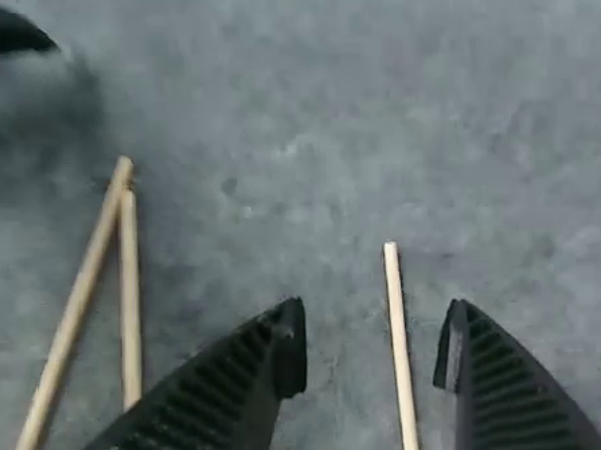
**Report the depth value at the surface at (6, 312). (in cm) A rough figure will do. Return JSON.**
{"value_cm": 28}

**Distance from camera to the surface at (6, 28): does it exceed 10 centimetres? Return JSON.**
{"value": true}

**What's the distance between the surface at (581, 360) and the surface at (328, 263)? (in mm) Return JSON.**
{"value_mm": 111}

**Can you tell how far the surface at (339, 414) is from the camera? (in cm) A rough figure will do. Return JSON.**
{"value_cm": 25}

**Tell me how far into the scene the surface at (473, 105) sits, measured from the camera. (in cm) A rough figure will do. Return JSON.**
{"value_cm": 30}

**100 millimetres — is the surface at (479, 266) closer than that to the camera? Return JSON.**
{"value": false}

